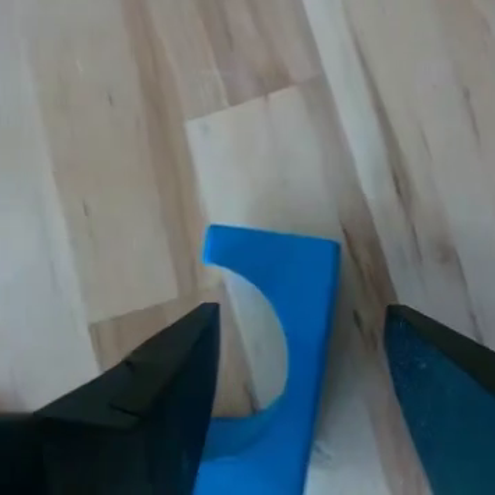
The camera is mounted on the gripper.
So is the small blue arch-shaped block left of the fingers, or right of them? Left.
What vertical correction in the tool frame aligns the tool tip with the small blue arch-shaped block? I need it in cm. Round it. Down by 2 centimetres.
